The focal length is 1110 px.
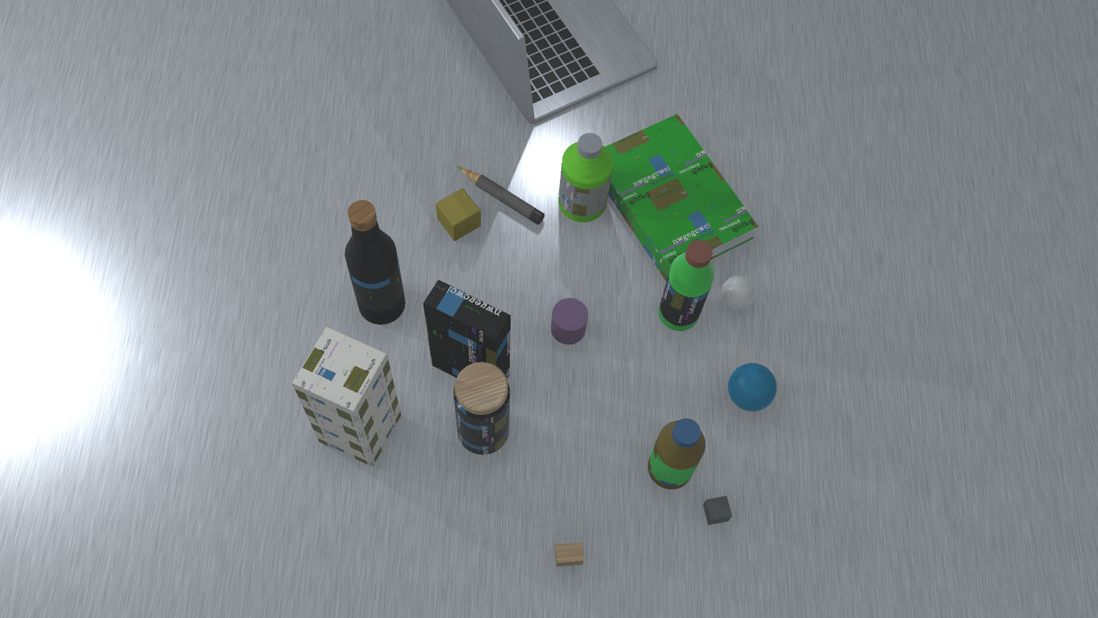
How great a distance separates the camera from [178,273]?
1.424m

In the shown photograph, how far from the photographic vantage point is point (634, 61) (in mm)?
1584

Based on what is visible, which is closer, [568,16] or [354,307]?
[354,307]

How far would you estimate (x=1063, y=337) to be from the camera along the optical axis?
143.6cm

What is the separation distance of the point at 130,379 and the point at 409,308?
1.152 ft

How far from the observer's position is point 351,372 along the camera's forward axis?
45.97 inches

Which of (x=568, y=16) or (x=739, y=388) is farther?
(x=568, y=16)

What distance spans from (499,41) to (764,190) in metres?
0.412

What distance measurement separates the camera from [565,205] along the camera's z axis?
1.464 m

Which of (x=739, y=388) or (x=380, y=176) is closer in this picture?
(x=739, y=388)

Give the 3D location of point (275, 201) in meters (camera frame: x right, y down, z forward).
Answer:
(-0.365, -0.143, 1.475)

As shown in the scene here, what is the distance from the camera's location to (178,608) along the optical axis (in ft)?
4.083

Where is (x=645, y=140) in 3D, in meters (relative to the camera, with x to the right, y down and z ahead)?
(0.131, -0.229, 1.501)

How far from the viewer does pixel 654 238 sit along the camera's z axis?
143.7 cm

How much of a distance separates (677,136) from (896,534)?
589mm

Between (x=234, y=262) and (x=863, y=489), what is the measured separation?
0.843m

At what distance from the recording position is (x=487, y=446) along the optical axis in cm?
130.4
